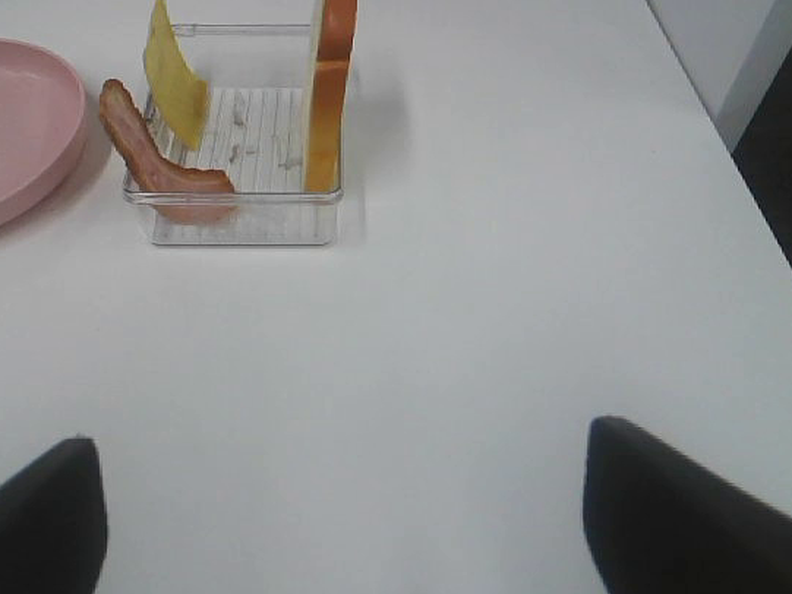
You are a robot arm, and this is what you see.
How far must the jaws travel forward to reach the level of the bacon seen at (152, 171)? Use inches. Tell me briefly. Something like 13.7 in.
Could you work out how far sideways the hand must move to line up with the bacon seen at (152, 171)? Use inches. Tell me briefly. Probably 4.1 in to the left.
